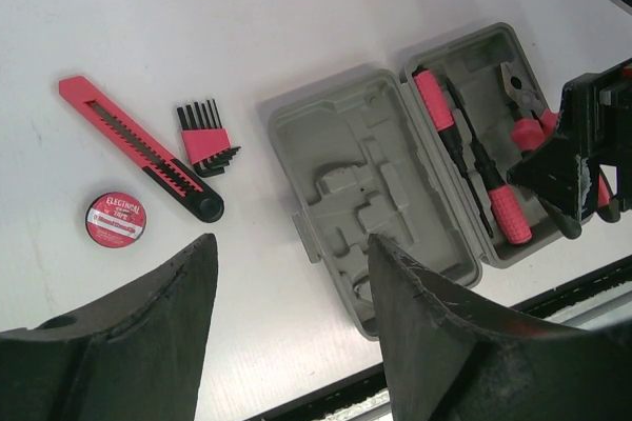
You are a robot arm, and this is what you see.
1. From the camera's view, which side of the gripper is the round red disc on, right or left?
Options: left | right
left
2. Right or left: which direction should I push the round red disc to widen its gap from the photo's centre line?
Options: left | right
left
